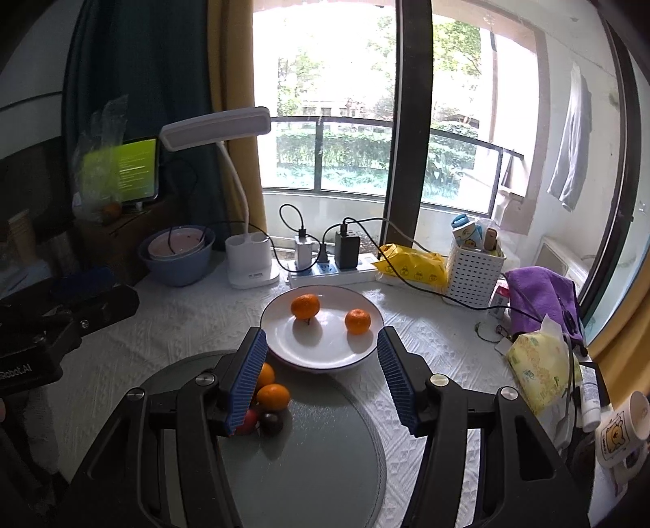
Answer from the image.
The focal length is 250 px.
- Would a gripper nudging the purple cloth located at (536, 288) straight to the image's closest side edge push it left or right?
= right
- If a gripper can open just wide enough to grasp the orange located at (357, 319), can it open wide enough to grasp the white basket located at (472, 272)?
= no
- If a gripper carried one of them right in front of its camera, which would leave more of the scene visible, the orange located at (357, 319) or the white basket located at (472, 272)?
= the orange
